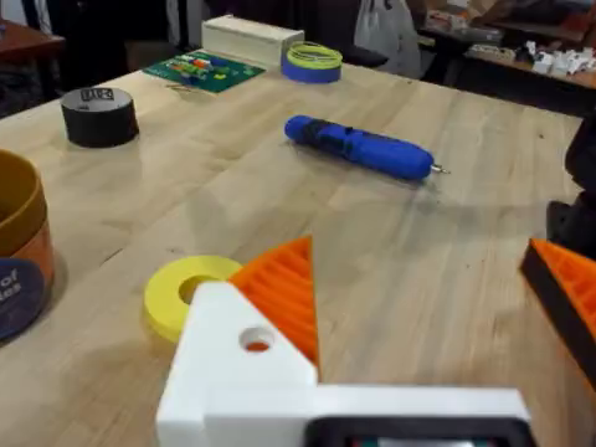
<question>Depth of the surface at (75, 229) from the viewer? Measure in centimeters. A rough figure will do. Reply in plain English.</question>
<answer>The camera sees the surface at (75, 229) at a depth of 45 cm.</answer>
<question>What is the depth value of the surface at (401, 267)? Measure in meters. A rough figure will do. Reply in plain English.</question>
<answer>From where the picture was taken, the surface at (401, 267) is about 0.44 m away.</answer>
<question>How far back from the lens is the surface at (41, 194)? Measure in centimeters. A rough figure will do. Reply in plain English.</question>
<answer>The surface at (41, 194) has a depth from the camera of 33 cm.</answer>
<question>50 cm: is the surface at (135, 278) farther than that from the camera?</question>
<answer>no</answer>
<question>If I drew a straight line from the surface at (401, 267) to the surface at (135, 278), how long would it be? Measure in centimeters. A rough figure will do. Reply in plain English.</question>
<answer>The segment joining the surface at (401, 267) and the surface at (135, 278) has a length of 25 cm.</answer>
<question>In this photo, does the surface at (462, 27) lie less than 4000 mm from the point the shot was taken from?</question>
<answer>yes</answer>
